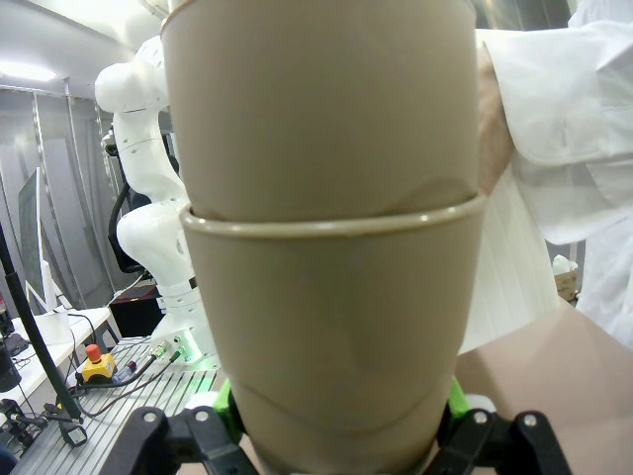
Operator: What's the range from the camera to point (321, 407) (m)? A rough figure will do. Leave out the unit.
Robot: 0.07
Operator: camera to point (464, 173) distance pls
Answer in m. A rough figure will do. Leave out the unit.
Robot: 0.06
Operator: Which is nearer to the camera, would you say: point (305, 164) or point (44, 229)?
Robot: point (305, 164)
